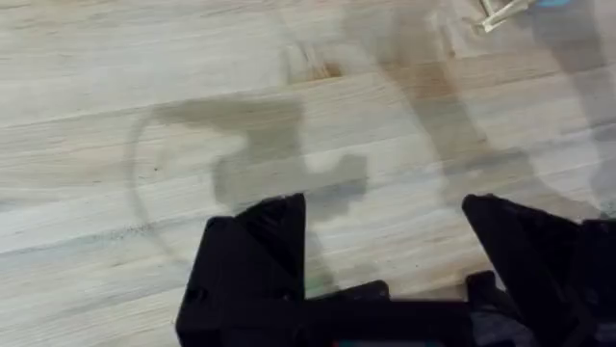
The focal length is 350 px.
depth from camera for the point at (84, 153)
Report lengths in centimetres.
Roughly 40.7 centimetres from the viewpoint.
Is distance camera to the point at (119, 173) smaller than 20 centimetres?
No
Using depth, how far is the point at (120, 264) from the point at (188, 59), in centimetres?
They're about 26.2 centimetres apart.
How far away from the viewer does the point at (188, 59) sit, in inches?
Looks like 16.4 inches.
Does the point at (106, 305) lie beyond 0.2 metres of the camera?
Yes
